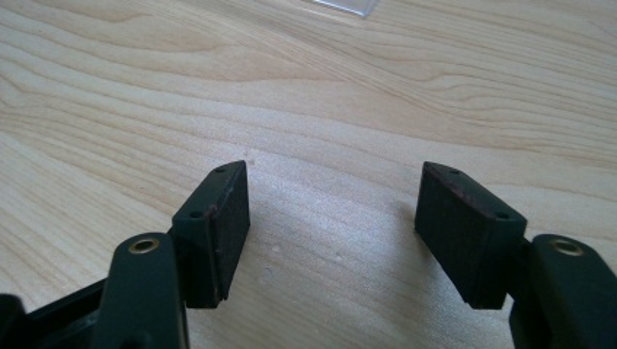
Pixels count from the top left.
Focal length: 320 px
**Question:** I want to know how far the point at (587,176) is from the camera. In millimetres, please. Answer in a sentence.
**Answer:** It's about 126 millimetres away.

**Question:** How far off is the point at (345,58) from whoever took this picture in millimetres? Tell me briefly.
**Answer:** Estimated at 155 millimetres.

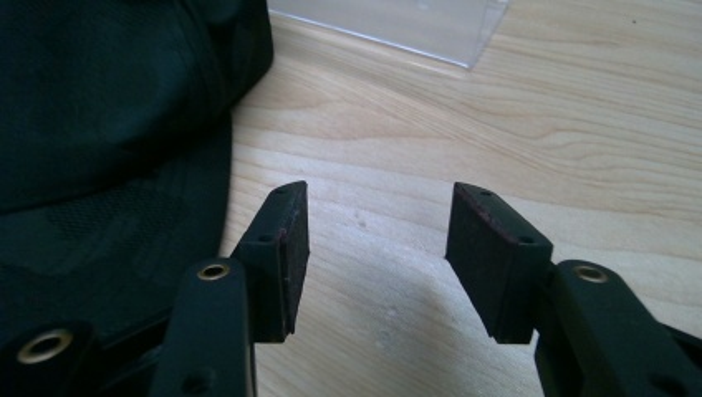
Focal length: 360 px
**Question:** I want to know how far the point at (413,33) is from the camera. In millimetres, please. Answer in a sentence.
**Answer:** It's about 200 millimetres away.

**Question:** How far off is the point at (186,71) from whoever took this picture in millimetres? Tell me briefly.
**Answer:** Estimated at 135 millimetres.

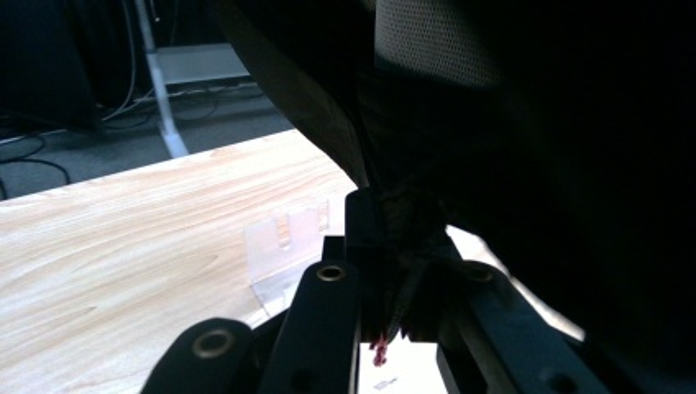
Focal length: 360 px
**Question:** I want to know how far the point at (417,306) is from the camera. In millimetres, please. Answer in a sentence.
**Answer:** It's about 82 millimetres away.

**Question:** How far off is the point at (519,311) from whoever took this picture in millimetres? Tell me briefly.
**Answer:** Estimated at 64 millimetres.

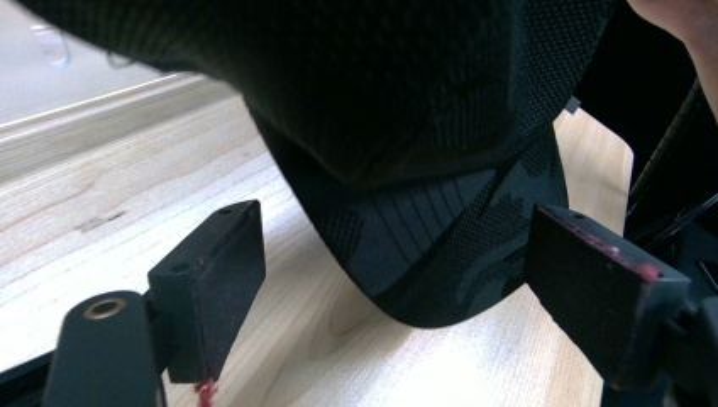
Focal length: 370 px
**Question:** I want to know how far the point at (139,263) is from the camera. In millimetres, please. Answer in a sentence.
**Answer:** It's about 193 millimetres away.

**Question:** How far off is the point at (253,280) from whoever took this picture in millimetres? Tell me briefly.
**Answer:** Estimated at 93 millimetres.

